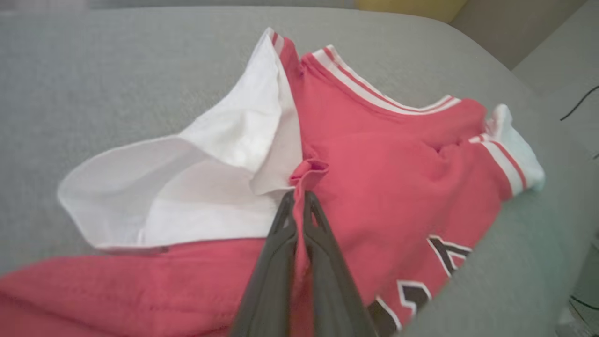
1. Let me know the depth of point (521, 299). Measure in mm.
182 millimetres
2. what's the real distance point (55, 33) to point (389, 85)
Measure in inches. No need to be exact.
13 inches
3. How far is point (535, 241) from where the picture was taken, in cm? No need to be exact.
22 centimetres
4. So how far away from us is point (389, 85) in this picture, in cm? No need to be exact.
27 centimetres
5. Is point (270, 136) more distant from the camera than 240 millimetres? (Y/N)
N
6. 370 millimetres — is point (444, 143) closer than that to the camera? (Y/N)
Y
